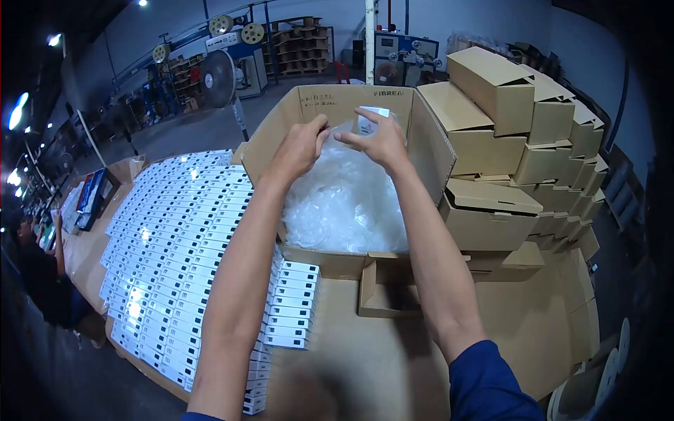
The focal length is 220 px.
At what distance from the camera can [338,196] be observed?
483mm

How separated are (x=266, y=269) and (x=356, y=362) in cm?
32.8

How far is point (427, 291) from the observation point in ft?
0.861

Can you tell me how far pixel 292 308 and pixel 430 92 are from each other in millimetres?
544

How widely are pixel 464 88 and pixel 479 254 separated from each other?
0.365 m

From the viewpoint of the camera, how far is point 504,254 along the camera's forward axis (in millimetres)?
390

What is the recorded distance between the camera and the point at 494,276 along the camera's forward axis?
44.0 centimetres

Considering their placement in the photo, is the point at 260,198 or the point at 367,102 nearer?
the point at 260,198

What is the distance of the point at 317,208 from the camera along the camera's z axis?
45.4cm

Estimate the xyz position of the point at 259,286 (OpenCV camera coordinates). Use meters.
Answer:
(-0.097, 0.100, 0.265)

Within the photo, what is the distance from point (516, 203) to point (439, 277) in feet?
0.643

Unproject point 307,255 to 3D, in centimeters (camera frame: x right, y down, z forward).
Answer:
(-5.6, 10.3, 49.9)

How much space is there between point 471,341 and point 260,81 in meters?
4.899

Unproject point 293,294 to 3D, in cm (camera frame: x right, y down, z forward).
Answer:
(-8.4, 18.1, 44.2)

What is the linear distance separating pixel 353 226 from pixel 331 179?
0.124 meters

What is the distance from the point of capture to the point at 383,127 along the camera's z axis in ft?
1.075

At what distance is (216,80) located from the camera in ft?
3.607

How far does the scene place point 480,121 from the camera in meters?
0.269

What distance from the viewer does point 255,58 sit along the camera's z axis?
3.265 m
